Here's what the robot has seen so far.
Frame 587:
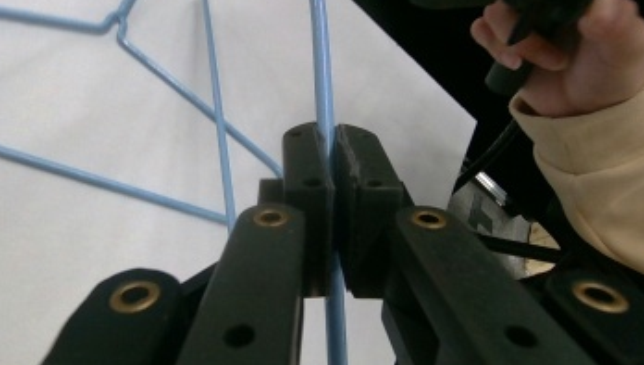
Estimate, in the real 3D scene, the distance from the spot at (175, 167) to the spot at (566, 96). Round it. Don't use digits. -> twenty-six centimetres
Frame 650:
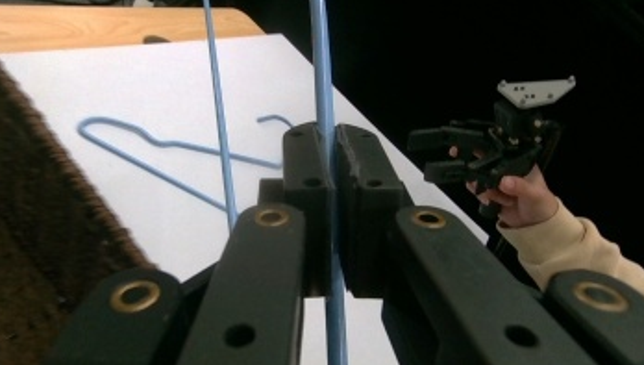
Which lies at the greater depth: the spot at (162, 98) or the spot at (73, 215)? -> the spot at (162, 98)
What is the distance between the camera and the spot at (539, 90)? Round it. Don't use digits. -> forty-four centimetres
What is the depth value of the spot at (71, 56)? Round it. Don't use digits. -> forty-one centimetres
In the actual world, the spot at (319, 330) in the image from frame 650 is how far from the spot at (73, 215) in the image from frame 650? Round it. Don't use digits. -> twenty-three centimetres
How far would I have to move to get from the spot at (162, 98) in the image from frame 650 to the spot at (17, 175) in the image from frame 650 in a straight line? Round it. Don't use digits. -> twenty-three centimetres
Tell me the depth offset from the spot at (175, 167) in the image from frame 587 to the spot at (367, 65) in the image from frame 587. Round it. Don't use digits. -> seventeen centimetres
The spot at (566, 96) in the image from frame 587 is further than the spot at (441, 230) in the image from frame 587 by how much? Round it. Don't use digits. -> twenty centimetres
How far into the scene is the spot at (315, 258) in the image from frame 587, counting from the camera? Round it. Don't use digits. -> nine centimetres
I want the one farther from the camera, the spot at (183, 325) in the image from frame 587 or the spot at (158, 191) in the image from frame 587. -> the spot at (158, 191) in the image from frame 587
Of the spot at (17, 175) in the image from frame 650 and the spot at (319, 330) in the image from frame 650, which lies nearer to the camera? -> the spot at (17, 175) in the image from frame 650
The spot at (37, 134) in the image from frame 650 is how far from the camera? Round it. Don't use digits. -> twenty centimetres
